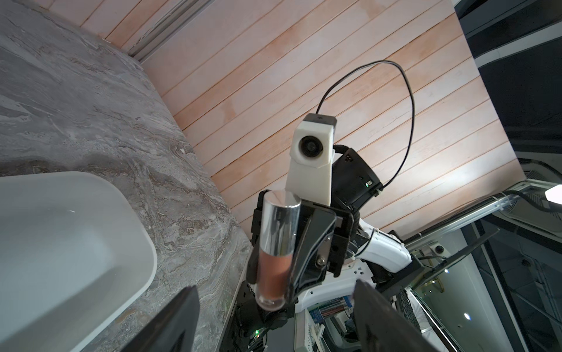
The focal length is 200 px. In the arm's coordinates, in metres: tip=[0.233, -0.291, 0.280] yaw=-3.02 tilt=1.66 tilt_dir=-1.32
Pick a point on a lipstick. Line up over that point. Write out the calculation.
Lipstick: at (275, 253)
Going straight down, the gripper lands: below the picture
Error right in the picture: about -0.001 m
Error up in the picture: about 0.027 m
Picture right, in the arm's axes = (cos(yaw), sin(yaw)) = (cos(-3.02), sin(-3.02)) = (-0.993, -0.121)
Picture up, in the arm's axes = (-sin(yaw), cos(yaw)) = (0.121, -0.993)
Move = error right * picture right + error up * picture up = -0.001 * (-0.993, -0.121) + 0.027 * (0.121, -0.993) = (0.004, -0.027) m
Goal = tip + move = (0.233, -0.291) + (0.004, -0.027) = (0.237, -0.318) m
Length of the move = sqrt(0.004^2 + (-0.027)^2) = 0.027 m
Lined up before the move (within 0.02 m)? 0.027 >= 0.02, so no
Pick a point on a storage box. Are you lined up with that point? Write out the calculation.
Storage box: at (76, 244)
Going straight down, the gripper lands: below the picture
Error right in the picture: about -0.086 m
Error up in the picture: about 0.145 m
Picture right, in the arm's axes = (cos(yaw), sin(yaw)) = (cos(-3.02), sin(-3.02)) = (-0.993, -0.121)
Picture up, in the arm's axes = (-sin(yaw), cos(yaw)) = (0.121, -0.993)
Move = error right * picture right + error up * picture up = -0.086 * (-0.993, -0.121) + 0.145 * (0.121, -0.993) = (0.103, -0.134) m
Goal = tip + move = (0.233, -0.291) + (0.103, -0.134) = (0.336, -0.425) m
Length of the move = sqrt(0.103^2 + (-0.134)^2) = 0.169 m
Lined up (within 0.02 m)? 0.169 >= 0.02, so no
